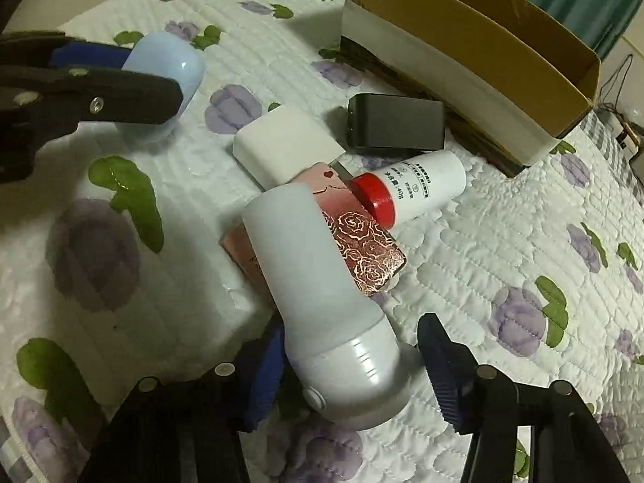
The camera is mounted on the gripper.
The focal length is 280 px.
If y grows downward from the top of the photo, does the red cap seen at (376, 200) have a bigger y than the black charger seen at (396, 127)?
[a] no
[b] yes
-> b
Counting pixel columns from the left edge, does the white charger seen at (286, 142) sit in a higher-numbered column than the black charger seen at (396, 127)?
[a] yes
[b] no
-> b
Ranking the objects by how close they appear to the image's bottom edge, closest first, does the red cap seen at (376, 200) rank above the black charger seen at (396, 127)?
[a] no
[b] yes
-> b
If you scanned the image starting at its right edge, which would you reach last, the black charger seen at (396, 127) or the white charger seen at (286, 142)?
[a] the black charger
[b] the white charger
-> b
